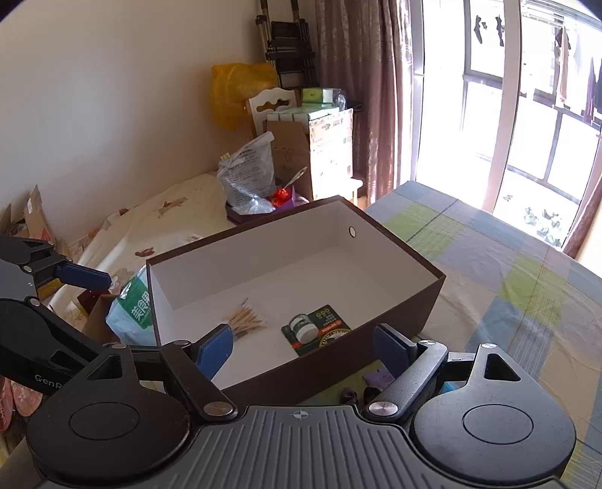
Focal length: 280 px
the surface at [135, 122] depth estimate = 1.189 meters
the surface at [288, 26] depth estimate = 1.418 meters
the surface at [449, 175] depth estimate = 1.721 meters
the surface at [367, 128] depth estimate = 1.528 meters
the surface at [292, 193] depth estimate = 1.170 meters
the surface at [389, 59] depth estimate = 1.203 meters
